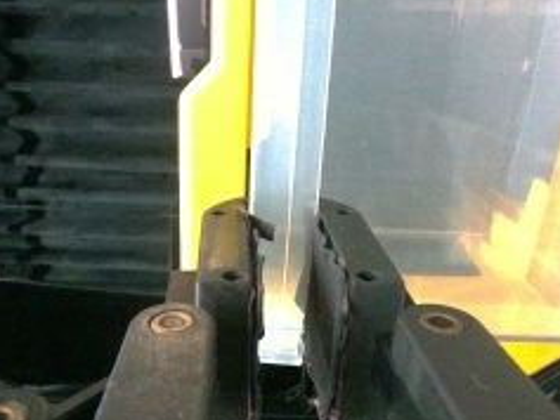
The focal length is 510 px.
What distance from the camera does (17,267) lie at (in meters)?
2.075

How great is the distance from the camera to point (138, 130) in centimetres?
191.9

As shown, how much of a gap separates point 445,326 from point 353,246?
2.1cm

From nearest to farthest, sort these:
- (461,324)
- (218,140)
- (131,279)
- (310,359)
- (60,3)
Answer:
(461,324)
(310,359)
(218,140)
(60,3)
(131,279)

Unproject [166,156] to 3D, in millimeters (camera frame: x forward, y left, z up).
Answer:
(1959, 442, 204)

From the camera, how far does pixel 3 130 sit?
190.4 cm

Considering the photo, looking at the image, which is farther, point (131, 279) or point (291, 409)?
point (131, 279)

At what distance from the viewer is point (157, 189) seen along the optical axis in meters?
1.988

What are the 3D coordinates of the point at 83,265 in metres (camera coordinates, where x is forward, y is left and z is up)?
(2.073, 0.823, -0.233)

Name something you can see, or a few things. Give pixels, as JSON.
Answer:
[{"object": "clear drawer", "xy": [296, 156]}]

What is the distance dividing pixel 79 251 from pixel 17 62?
770 millimetres

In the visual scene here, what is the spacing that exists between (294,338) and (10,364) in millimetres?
1369

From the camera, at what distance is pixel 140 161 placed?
195.1 centimetres

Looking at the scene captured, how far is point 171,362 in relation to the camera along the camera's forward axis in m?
0.064

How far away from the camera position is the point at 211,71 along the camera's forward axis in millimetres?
122

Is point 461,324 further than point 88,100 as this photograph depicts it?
No

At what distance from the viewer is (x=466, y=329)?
0.075 meters

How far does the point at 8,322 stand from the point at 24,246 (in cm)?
93.6
